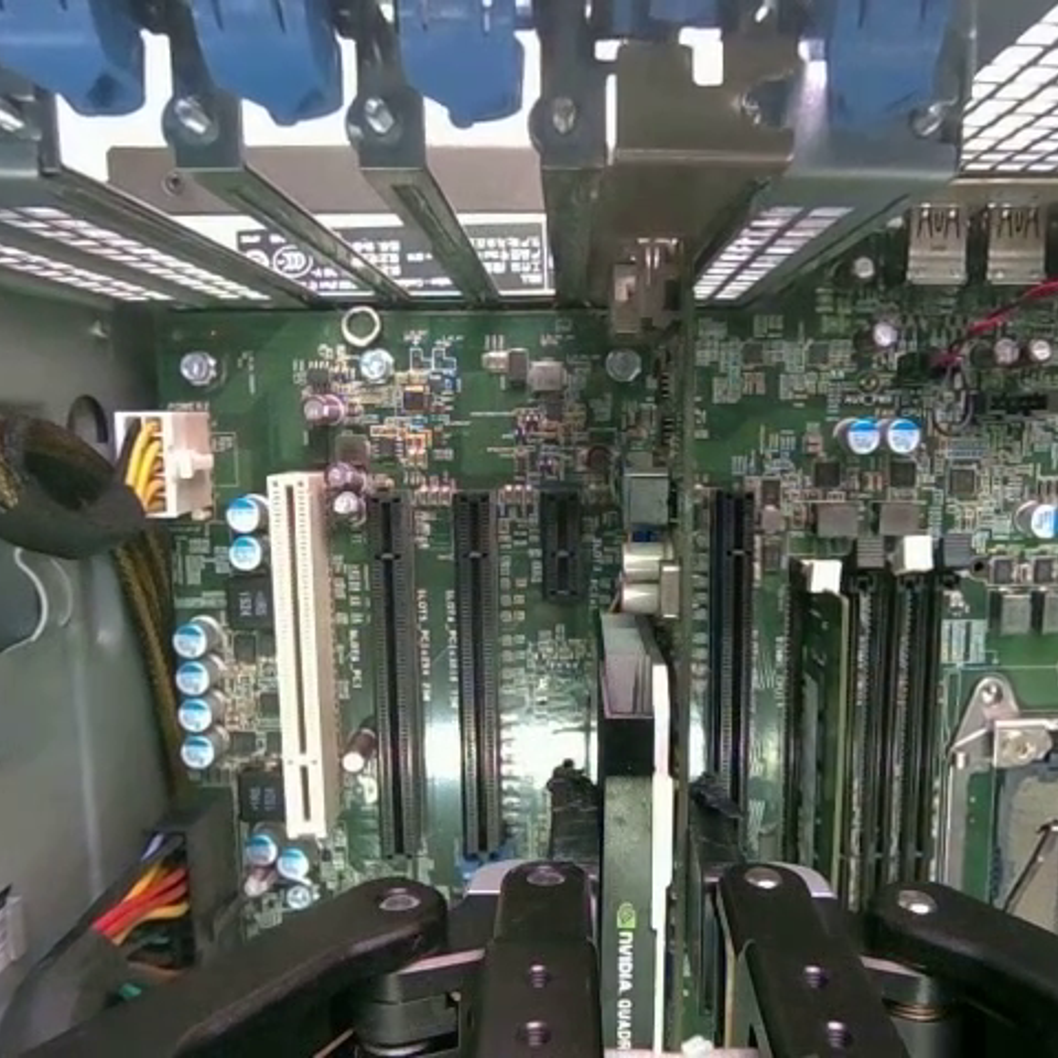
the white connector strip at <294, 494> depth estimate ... 19.7 centimetres.
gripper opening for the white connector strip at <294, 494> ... 1.2 centimetres.
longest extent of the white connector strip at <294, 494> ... 8.6 centimetres.
